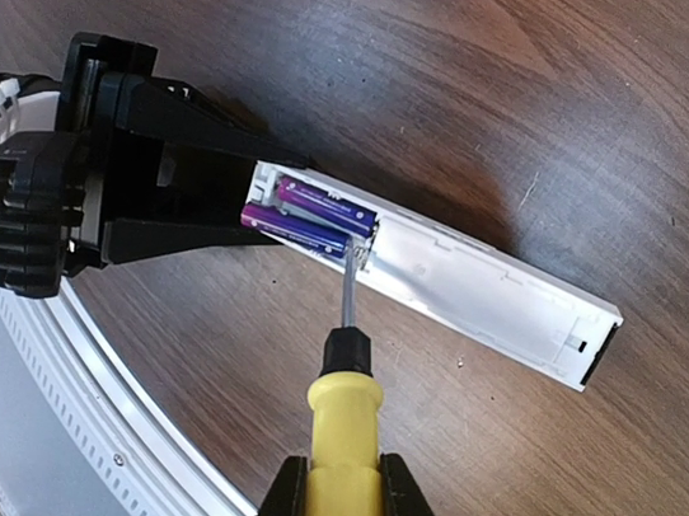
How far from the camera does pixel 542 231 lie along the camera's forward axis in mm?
154

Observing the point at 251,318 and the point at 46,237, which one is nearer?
the point at 46,237

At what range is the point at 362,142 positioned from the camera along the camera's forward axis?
0.18 metres

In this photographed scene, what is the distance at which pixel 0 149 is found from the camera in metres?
0.08

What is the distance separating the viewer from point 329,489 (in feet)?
0.25

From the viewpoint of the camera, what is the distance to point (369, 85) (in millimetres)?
175

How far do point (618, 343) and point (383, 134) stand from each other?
5.10 inches

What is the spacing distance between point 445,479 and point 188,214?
16.8 centimetres

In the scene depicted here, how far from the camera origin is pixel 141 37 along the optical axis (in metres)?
0.23

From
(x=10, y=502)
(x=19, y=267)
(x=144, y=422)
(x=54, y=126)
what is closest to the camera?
(x=19, y=267)

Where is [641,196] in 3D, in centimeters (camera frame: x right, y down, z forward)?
(11.4, -2.3, 13.7)

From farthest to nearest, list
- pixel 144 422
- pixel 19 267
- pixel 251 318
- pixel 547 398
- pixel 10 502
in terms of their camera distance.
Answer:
1. pixel 10 502
2. pixel 144 422
3. pixel 251 318
4. pixel 547 398
5. pixel 19 267

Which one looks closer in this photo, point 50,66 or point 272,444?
point 272,444

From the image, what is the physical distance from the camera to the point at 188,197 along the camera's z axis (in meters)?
0.20

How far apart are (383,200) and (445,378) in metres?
0.08

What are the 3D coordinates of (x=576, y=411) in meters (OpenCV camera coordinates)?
(0.096, 0.064, 0.154)

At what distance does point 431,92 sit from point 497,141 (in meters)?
0.03

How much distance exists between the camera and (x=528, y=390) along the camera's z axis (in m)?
0.16

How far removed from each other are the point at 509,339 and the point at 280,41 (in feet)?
0.55

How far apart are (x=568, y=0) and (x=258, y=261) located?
18.3cm

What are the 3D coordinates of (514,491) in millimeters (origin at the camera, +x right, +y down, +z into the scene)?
(77, 106, 166)

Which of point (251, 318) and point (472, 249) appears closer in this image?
point (472, 249)

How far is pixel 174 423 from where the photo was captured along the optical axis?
0.798 ft
